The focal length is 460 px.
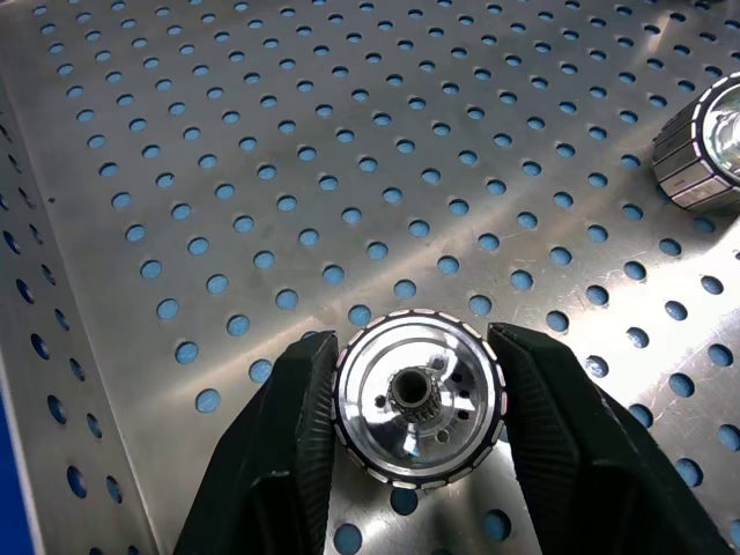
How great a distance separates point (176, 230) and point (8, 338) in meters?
0.06

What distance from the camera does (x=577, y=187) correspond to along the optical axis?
159 millimetres

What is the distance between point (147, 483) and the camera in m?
0.12

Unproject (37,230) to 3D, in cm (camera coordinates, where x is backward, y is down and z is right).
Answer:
(-13.9, -1.6, -10.3)

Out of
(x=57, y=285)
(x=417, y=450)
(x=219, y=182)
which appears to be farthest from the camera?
(x=219, y=182)

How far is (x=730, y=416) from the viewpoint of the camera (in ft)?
0.40

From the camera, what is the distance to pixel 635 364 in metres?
0.13

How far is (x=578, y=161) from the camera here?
0.539ft

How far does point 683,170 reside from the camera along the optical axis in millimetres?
148

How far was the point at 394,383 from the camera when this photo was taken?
95mm

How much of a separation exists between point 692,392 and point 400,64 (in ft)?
0.52

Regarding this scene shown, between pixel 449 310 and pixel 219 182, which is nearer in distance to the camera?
pixel 449 310

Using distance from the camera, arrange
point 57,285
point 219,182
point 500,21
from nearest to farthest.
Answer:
point 57,285
point 219,182
point 500,21

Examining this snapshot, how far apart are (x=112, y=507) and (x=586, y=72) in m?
0.22

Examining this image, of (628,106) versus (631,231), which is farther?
(628,106)

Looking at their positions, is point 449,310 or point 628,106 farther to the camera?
point 628,106

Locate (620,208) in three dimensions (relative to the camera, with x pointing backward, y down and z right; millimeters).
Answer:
(-154, -25, 86)

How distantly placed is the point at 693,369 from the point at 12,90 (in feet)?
0.87

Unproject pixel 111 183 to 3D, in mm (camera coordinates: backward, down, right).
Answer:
(-160, -35, -92)

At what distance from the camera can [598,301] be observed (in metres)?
0.14

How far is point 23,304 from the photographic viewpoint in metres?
0.11

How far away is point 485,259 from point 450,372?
2.31 inches

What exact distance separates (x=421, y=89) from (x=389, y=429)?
5.56 inches
